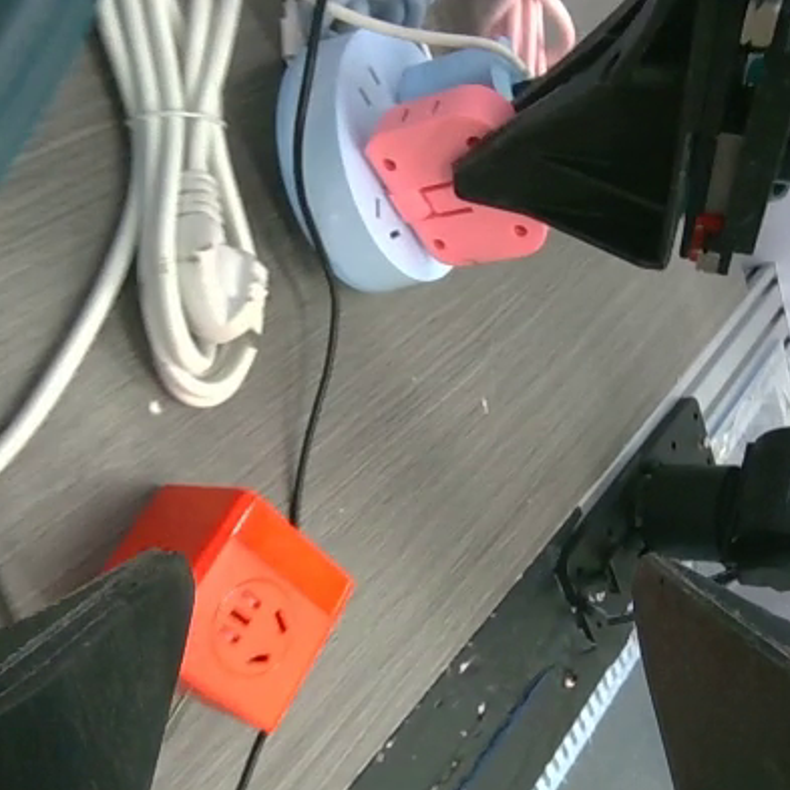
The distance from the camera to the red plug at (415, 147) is 0.274 m.
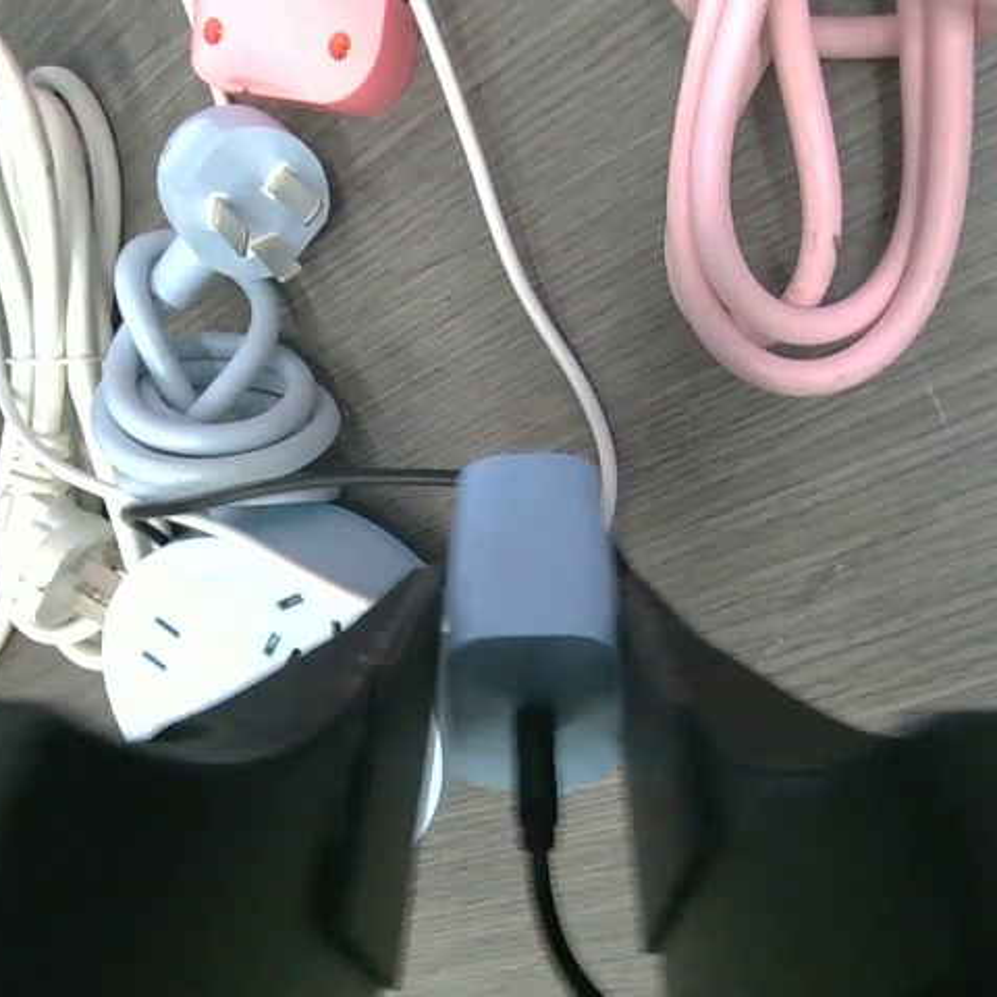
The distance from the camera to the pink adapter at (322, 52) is 0.183 m.
